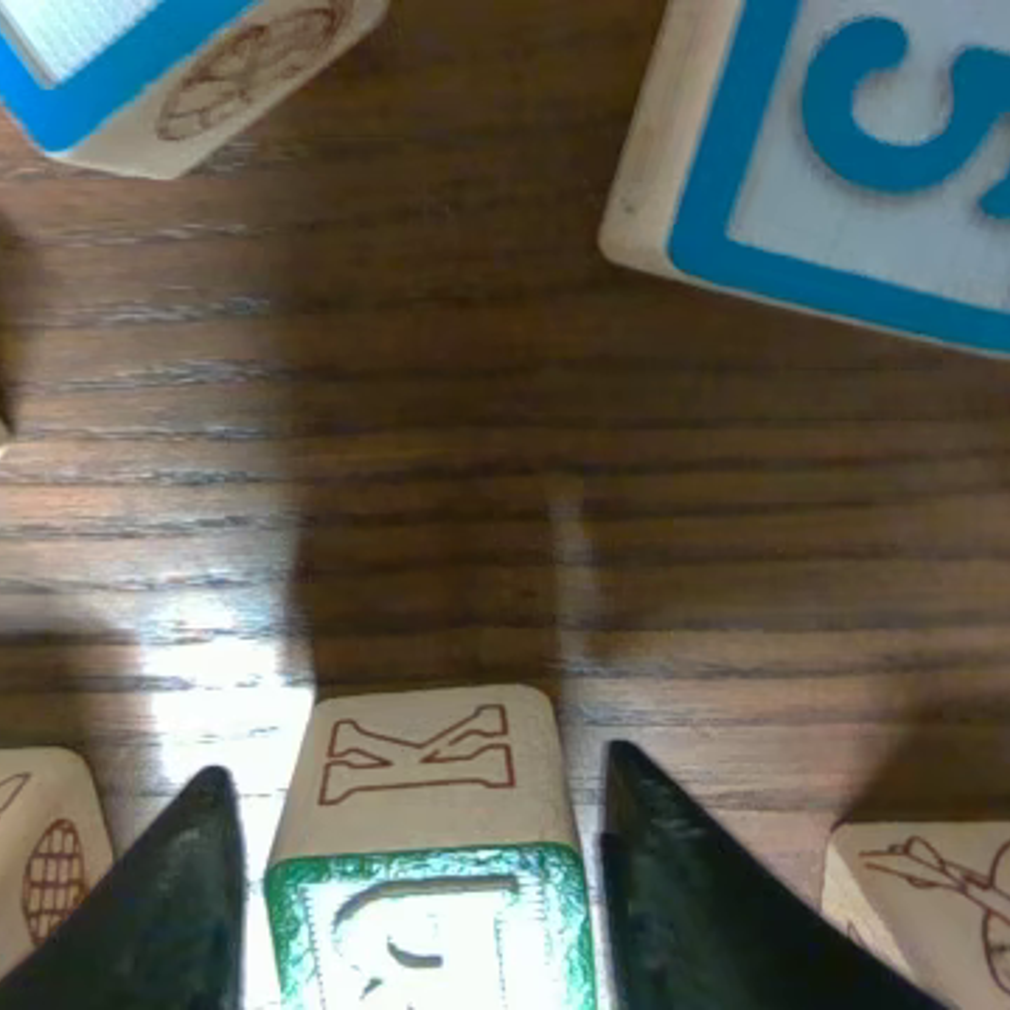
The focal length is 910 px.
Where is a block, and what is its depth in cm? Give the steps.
Pixel: (425, 871)
Edges: (273, 848), (579, 848)
Span in the image = 579 - 273 = 306 px
Real span: about 2.8 cm
Distance = focal length * real span / span in the image = 910 * 2.8 / 306 = 8.3 cm
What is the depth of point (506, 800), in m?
0.09
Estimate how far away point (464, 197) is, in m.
0.10
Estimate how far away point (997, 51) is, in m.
0.06
